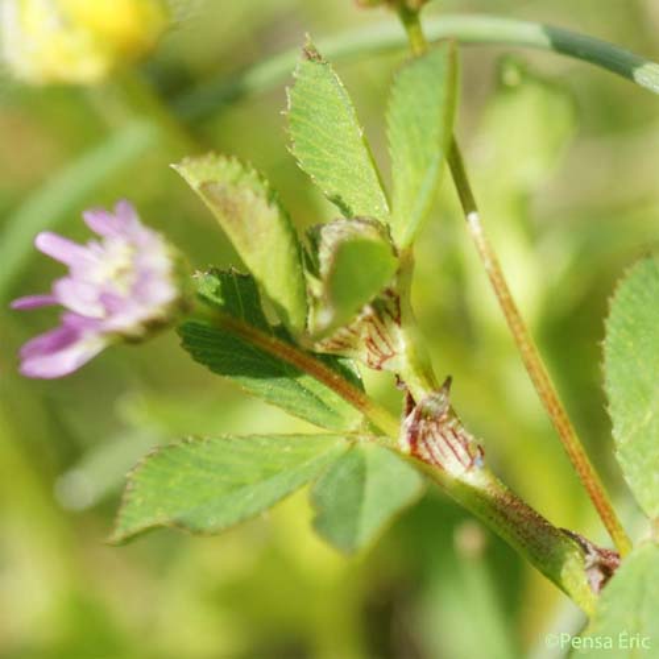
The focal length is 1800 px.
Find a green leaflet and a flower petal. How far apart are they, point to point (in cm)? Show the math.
Green leaflet: pixel (219, 480), depth ≈ 9.7 cm
Flower petal: pixel (59, 352), depth ≈ 9.2 cm
Difference across the image ≈ 1.0 cm
Depth difference = 9.7 - 9.2 = 0.5 cm
Total distance = sqrt(difference across the image^2 + depth difference^2) = sqrt(1.0^2 + 0.5^2) = 1.1 cm
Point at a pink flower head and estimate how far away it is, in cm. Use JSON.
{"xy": [102, 291], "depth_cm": 9.2}
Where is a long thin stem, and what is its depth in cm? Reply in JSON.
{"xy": [521, 328], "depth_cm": 10.1}
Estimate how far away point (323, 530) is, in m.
0.09
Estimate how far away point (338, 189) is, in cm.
10.4
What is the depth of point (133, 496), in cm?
9.6
